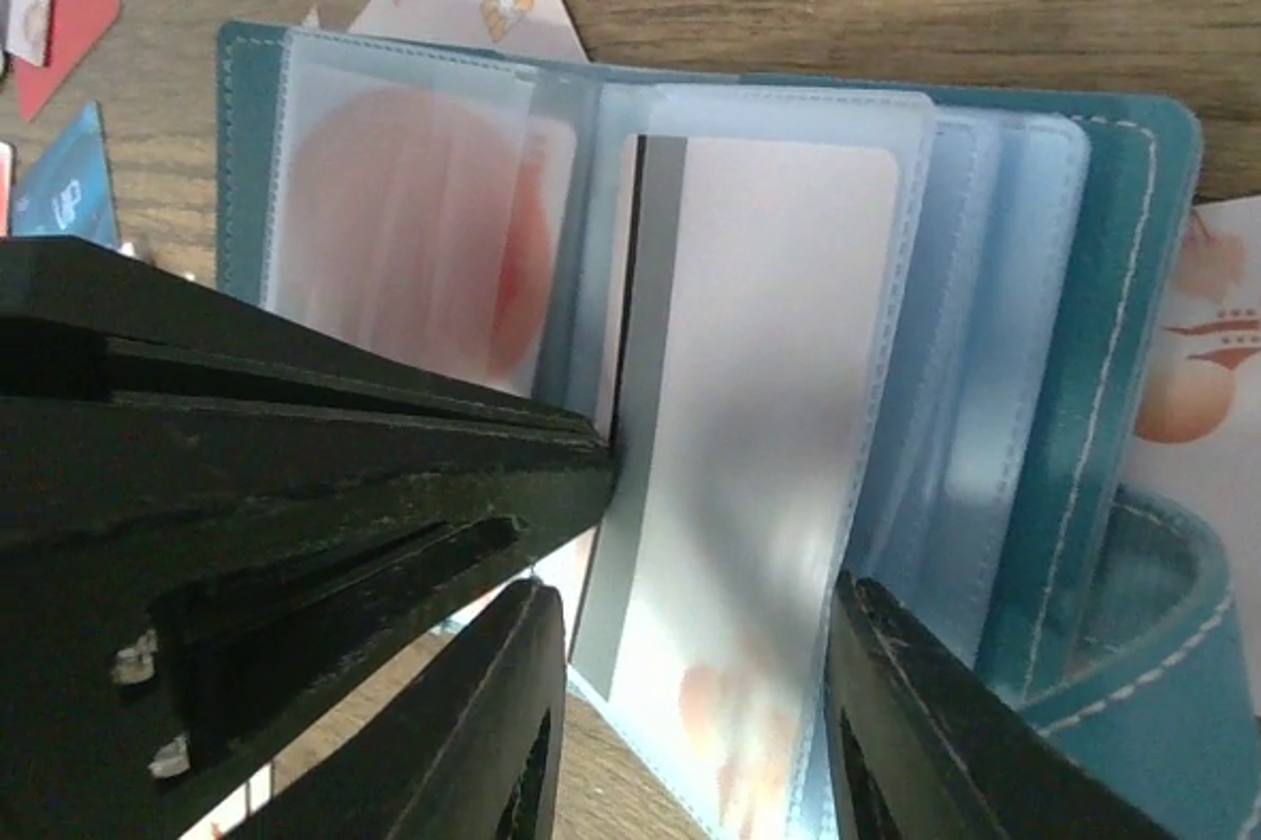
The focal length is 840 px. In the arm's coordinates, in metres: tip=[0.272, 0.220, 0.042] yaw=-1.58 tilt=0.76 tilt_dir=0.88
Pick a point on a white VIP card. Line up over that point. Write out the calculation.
White VIP card: pixel (1253, 401)
Going straight down, the gripper lands at: (737, 607)
Offset right in the picture ≈ 0.052 m
Offset up in the picture ≈ 0.027 m
Picture right, in the arm's axes = (cos(yaw), sin(yaw)) = (cos(-1.58), sin(-1.58)) = (-0.009, -1.000)
Picture up, in the arm's axes = (-sin(yaw), cos(yaw)) = (1.000, -0.009)
Move = offset right * picture right + offset up * picture up = 0.052 * (-0.009, -1.000) + 0.027 * (1.000, -0.009) = (0.027, -0.052) m
New position = tip + move = (0.272, 0.220) + (0.027, -0.052) = (0.299, 0.168) m
Distance to move = sqrt(0.027^2 + (-0.052)^2) = 0.059 m
Lined up before moving (within 0.02 m)? 0.059 >= 0.02, so no
